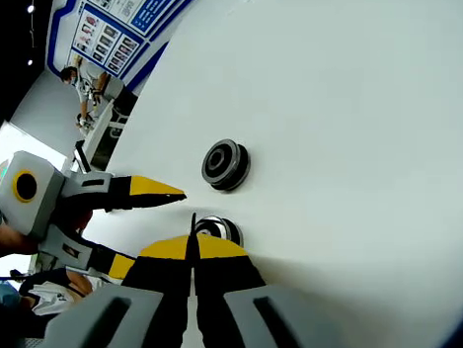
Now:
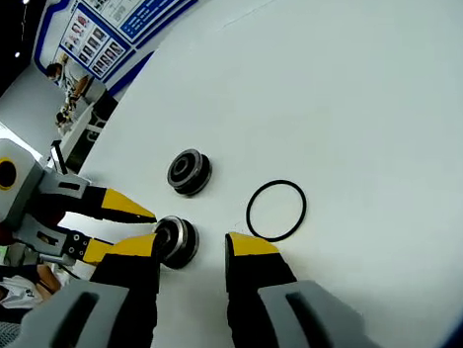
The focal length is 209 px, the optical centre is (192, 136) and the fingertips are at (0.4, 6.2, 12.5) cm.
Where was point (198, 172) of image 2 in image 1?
[237, 165]
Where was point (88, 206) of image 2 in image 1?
[115, 197]
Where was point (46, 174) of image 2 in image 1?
[67, 179]
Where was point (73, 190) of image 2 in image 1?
[98, 185]
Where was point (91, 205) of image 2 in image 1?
[118, 196]
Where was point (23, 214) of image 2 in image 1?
[48, 224]
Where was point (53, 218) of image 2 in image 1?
[79, 223]
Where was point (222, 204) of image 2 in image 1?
[264, 198]
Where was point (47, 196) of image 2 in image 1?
[72, 198]
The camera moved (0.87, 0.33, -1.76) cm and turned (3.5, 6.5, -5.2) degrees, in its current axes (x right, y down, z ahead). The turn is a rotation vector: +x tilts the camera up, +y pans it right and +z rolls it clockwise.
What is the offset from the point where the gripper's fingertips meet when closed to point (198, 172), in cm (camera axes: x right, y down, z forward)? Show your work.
In image 1: (237, 165)
Lens distortion: small
Corrected for the turn = (237, 165) rotated by (-3.5, -6.5, 5.2) degrees = (210, 180)
Disparity in x = 210 - 198 = 12 px
Pixels from centre = 210 - 192 = 18 px
Depth = (focal length * move right - pixels from centre * move ahead) / disparity = (209 * 0.87 - 18 * (-1.76)) / 12 = (181.83 - (-31.68)) / 12 = 213.51 / 12 = 17.8 cm
Right of the camera = (x - centre x) * depth / focal length = (198 - 192) * 17.8 / 209 = 0.5 cm
Down from the camera = (y - centre y) * depth / focal length = (172 - 136) * 17.8 / 209 = 3.1 cm
Offset = (right, down, depth) - fingertips = (0.5, 3.1, 17.8) - (0.4, 6.2, 12.5) = (0.1, -3.1, 5.3) cm
Would the fingertips close on that exact spot? no
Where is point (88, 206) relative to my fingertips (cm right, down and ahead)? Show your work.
In image 1: (115, 197)
Lens distortion: too large to triangulate
Estimated depth: about 15.7 cm
Right of the camera: about -8.9 cm
Down from the camera: about 6.0 cm
Offset = (right, down, depth) - fingertips = (-8.9, 6.0, 15.7) - (0.4, 6.2, 12.5) = (-9.3, -0.2, 3.2) cm
Would the fingertips close on that exact spot? no
